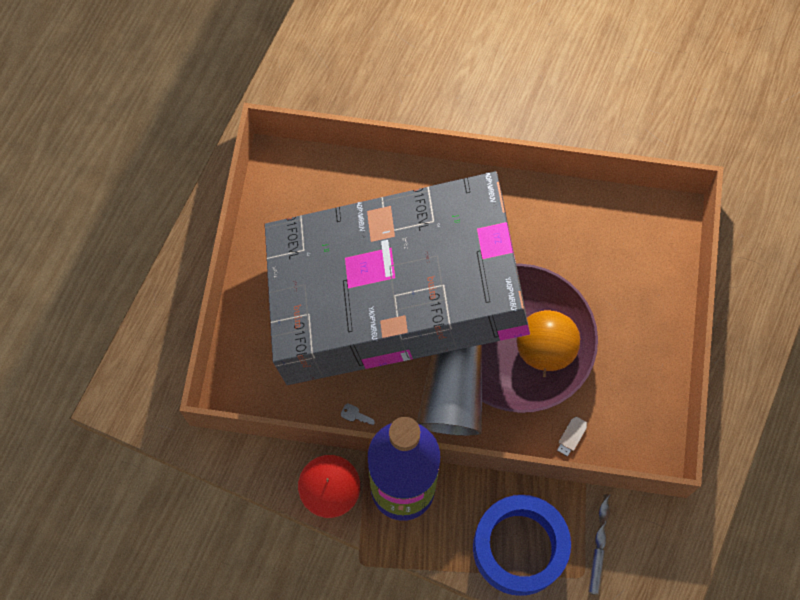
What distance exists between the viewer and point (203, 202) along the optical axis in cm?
160.8

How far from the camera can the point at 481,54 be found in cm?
167.9

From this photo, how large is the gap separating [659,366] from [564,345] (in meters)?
0.14

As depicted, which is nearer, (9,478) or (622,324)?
(622,324)

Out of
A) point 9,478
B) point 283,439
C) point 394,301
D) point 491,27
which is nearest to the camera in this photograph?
point 394,301

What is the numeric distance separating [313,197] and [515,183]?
0.26 metres

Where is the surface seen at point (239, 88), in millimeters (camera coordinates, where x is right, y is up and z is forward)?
(-319, 420, 2491)

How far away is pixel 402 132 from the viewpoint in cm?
157.0

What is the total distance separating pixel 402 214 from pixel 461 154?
6.88 inches

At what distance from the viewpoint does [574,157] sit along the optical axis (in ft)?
5.14

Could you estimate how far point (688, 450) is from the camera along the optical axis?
1483 mm

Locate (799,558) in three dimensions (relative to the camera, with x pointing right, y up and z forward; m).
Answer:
(0.700, -0.453, 2.197)

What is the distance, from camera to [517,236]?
62.65 inches

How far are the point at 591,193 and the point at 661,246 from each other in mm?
112

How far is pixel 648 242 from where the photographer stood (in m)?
1.59

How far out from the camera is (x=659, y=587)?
1454 mm

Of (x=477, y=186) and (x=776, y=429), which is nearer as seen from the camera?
(x=477, y=186)
